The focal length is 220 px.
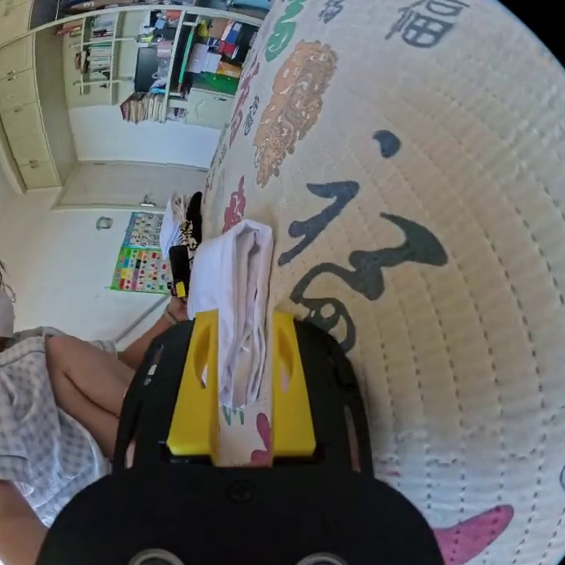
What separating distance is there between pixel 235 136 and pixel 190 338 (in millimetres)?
418

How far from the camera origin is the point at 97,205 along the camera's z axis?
181.3 cm

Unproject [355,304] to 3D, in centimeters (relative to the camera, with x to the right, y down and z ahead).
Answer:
(3.1, 0.9, 9.4)

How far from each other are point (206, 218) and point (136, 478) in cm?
64.3

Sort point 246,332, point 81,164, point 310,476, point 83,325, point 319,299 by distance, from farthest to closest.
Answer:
point 81,164, point 83,325, point 246,332, point 319,299, point 310,476

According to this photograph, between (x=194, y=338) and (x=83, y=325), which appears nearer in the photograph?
(x=194, y=338)

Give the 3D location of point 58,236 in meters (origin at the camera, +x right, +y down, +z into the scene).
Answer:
(-2.129, -0.560, 1.480)

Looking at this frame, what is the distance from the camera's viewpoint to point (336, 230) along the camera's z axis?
0.364 feet

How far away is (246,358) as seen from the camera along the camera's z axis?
16.2 centimetres

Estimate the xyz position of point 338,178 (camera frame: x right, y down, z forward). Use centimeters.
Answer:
(3.1, -5.5, 11.3)

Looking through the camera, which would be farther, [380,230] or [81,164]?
[81,164]

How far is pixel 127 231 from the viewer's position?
1850 mm

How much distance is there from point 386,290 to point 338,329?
3.0 cm

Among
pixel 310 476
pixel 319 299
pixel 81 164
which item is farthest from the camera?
pixel 81 164

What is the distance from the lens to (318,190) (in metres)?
0.129

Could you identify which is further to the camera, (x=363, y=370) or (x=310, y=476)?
(x=363, y=370)

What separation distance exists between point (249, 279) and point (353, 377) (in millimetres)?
111

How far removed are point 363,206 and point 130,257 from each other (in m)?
2.198

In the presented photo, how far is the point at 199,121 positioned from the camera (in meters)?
1.660

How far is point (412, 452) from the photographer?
2.14 inches

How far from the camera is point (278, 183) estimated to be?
0.598 feet

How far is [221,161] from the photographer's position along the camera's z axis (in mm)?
492

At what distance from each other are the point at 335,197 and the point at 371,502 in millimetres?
125
